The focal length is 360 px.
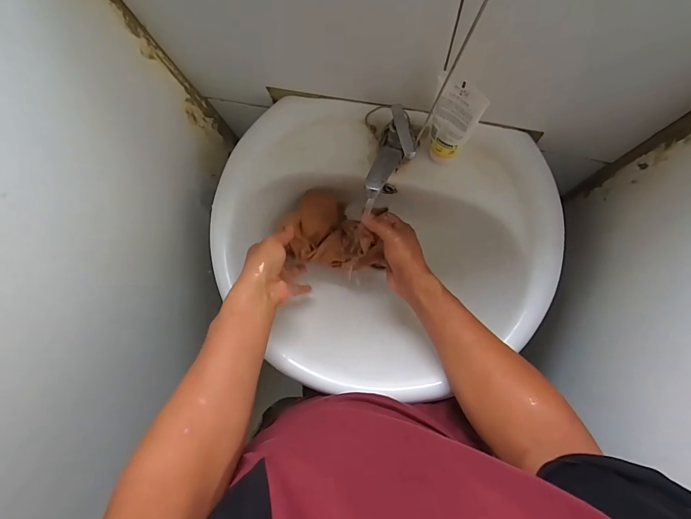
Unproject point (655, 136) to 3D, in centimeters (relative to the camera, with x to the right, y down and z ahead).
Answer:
(36.2, -14.4, 40.5)

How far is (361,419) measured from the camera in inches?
12.81

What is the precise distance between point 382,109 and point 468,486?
440 millimetres

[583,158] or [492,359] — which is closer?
[492,359]

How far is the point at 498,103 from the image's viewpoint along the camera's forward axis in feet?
1.939

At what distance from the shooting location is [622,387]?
445 mm

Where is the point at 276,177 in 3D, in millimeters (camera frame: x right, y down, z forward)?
(-101, -121, 533)

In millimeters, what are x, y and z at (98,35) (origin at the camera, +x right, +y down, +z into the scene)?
(-266, -242, 399)

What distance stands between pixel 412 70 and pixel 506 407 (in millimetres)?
447

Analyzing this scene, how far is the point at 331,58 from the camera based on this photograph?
537mm

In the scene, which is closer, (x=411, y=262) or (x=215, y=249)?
(x=411, y=262)

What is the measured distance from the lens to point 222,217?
52.3 cm

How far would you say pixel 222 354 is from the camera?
14.24 inches

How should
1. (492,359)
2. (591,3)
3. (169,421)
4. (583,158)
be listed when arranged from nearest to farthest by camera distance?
(169,421) < (492,359) < (591,3) < (583,158)

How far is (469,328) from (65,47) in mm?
517

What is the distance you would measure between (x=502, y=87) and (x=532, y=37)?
3.06 inches

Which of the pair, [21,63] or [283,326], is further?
[283,326]

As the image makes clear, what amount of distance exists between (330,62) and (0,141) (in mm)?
398

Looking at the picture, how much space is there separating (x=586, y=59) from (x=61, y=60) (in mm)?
611

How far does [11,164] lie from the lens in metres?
0.354

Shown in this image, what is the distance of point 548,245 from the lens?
0.455m

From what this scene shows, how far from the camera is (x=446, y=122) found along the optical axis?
412mm

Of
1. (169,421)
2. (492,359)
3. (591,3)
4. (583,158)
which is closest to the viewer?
(169,421)
